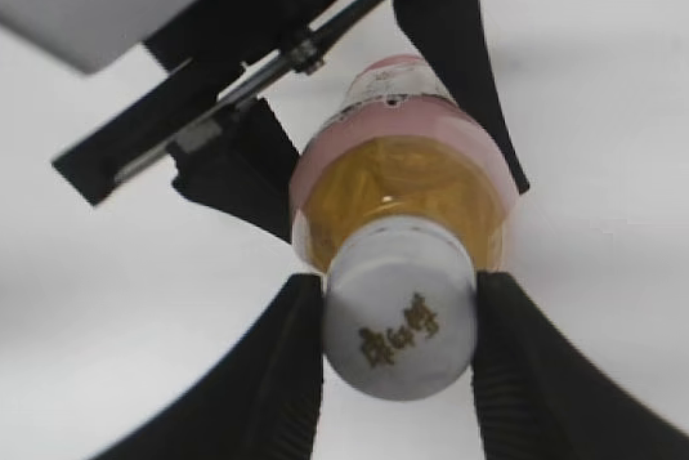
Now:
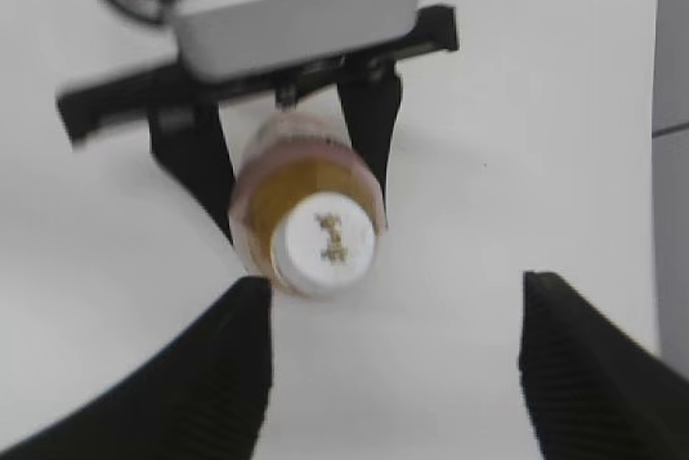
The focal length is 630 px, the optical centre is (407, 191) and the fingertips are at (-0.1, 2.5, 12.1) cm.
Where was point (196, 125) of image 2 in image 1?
[226, 135]
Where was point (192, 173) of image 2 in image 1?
[241, 198]
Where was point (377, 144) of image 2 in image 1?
[470, 73]
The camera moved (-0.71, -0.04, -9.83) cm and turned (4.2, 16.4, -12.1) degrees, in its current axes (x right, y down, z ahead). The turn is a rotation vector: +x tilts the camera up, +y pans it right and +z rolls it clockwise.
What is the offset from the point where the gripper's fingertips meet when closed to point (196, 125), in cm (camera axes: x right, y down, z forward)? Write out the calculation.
Same point in image 1: (226, 135)
Lens distortion: small
Without the rotation = (226, 135) rotated by (-4.2, -16.4, 12.1) degrees = (24, 115)
Shift in x = 24 - 196 = -172 px
Pixels from centre = 24 - 407 = -383 px
Depth = (focal length * move right - pixels from centre * move ahead) / shift = (630 * (-0.71) - (-383) * (-9.83)) / (-172) = (-447.3 - 3764.89) / (-172) = -4212.19 / (-172) = 24.5 cm
Right of the camera = (x - centre x) * depth / focal length = (196 - 407) * 24.5 / 630 = -8.2 cm
Down from the camera = (y - centre y) * depth / focal length = (125 - 191) * 24.5 / 630 = -2.6 cm
Offset = (right, down, depth) - fingertips = (-8.2, -2.6, 24.5) - (-0.1, 2.5, 12.1) = (-8.1, -5.1, 12.4) cm
Between the fingers? no
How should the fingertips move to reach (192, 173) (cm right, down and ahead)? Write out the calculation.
Same point in image 1: (241, 198)
Lens distortion: small
Without the rotation = (241, 198) rotated by (-4.2, -16.4, 12.1) degrees = (24, 188)
Shift in x = 24 - 192 = -168 px
Pixels from centre = 24 - 407 = -383 px
Depth = (focal length * move right - pixels from centre * move ahead) / shift = (630 * (-0.71) - (-383) * (-9.83)) / (-168) = (-447.3 - 3764.89) / (-168) = -4212.19 / (-168) = 25.1 cm
Right of the camera = (x - centre x) * depth / focal length = (192 - 407) * 25.1 / 630 = -8.6 cm
Down from the camera = (y - centre y) * depth / focal length = (173 - 191) * 25.1 / 630 = -0.7 cm
Offset = (right, down, depth) - fingertips = (-8.6, -0.7, 25.1) - (-0.1, 2.5, 12.1) = (-8.5, -3.2, 13.0) cm
Between the fingers? no
